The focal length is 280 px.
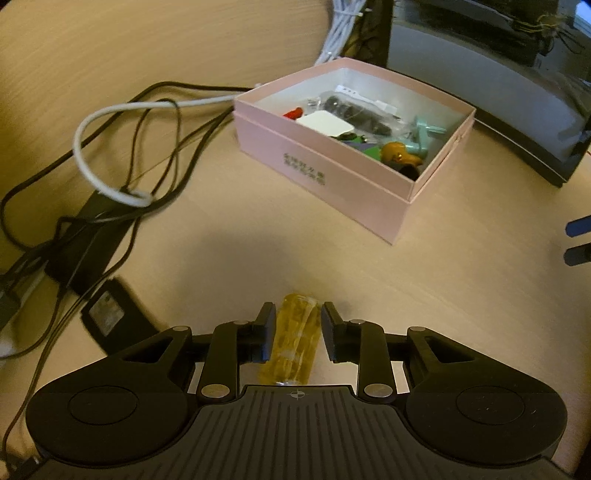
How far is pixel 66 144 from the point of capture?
185mm

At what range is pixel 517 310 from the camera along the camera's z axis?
178mm

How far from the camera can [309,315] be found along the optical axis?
16.7cm

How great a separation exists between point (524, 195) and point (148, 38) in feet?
1.50

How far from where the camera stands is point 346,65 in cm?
32.3

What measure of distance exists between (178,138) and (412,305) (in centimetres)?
28.4

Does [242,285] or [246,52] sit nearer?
[242,285]

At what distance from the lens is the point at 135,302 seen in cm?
19.5

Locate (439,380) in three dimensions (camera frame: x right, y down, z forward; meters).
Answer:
(0.038, 0.036, 0.060)

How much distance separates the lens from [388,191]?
18.6cm

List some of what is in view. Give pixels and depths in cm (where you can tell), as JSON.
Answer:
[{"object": "black power adapter", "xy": [84, 243], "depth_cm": 19.3}, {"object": "pink box", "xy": [332, 174], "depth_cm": 21.6}, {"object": "small yellow clear bottle", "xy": [295, 341]}]

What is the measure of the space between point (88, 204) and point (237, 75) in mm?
230

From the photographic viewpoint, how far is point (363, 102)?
30.9 centimetres

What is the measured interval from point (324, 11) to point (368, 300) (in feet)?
1.36

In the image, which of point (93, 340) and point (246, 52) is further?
point (246, 52)

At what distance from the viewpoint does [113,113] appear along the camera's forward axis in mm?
210

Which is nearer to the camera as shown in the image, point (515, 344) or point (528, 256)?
point (515, 344)

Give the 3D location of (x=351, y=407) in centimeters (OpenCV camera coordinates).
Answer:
(1.3, 3.7, 5.5)
